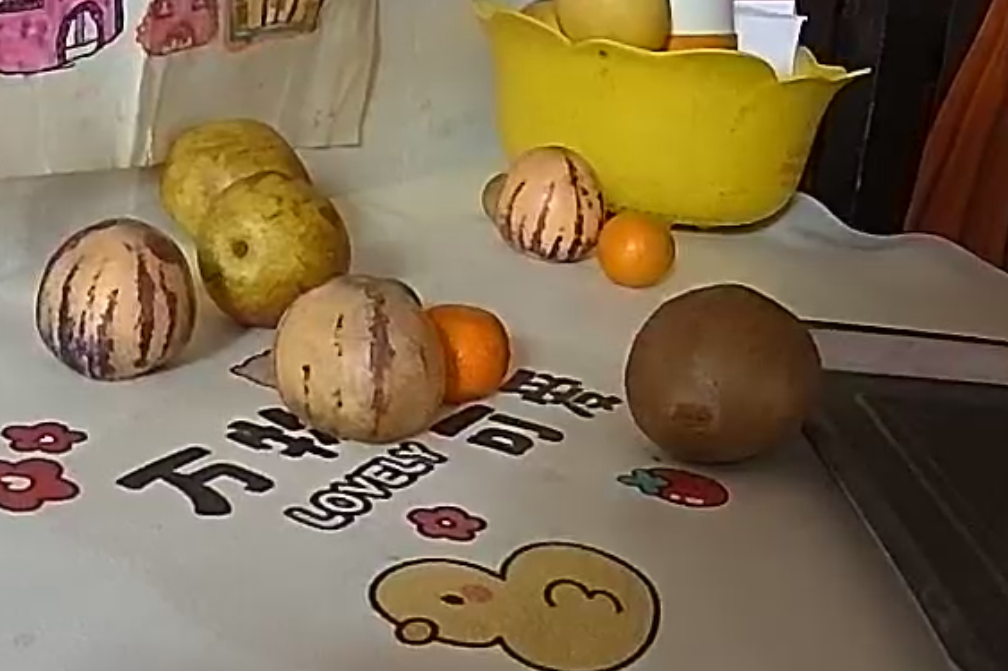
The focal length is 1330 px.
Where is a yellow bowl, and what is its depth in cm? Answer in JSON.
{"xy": [688, 138], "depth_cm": 62.2}
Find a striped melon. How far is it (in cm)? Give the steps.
Position in the image: (111, 299)
Edges: (116, 220), (116, 380)
Apparent size = 380 - 220 = 160 px
Real size ≈ 4.7 cm
Distance = focal length × real size / apparent size = 1330 × 4.7 / 160 = 39.1 cm
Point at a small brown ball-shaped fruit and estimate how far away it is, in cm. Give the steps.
Position in the image: (718, 373)
Edges: (722, 285), (722, 464)
Apparent size = 464 - 285 = 179 px
Real size ≈ 5.3 cm
Distance = focal length × real size / apparent size = 1330 × 5.3 / 179 = 39.4 cm
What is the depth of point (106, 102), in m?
0.482
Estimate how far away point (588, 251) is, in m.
0.585
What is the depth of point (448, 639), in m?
0.272
